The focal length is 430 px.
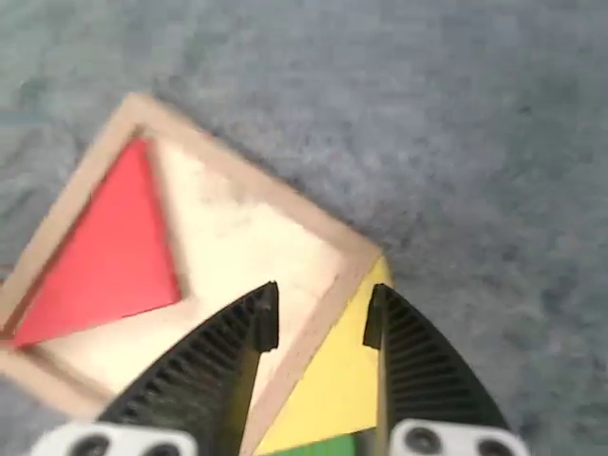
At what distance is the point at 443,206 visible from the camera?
18.6 cm

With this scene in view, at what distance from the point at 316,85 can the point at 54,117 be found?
0.372ft

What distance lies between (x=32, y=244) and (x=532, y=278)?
21.2 centimetres

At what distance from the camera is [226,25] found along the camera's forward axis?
0.608ft

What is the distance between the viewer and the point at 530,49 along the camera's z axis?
0.614ft

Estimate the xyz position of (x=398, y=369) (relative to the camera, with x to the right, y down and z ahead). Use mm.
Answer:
(19, 31, 96)

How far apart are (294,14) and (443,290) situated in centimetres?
13.6

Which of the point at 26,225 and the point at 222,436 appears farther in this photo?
the point at 26,225

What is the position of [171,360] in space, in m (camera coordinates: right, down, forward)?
(-0.031, 0.029, 0.093)

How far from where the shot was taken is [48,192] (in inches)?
7.23

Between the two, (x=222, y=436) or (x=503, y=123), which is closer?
(x=222, y=436)

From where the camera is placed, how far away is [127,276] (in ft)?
0.576

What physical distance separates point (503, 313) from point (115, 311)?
0.164 m

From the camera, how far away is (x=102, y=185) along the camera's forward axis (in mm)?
178

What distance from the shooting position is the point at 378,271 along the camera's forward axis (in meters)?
0.179

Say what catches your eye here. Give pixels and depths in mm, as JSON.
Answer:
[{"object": "tray", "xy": [249, 191], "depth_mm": 181}]

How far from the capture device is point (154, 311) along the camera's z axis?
182 millimetres
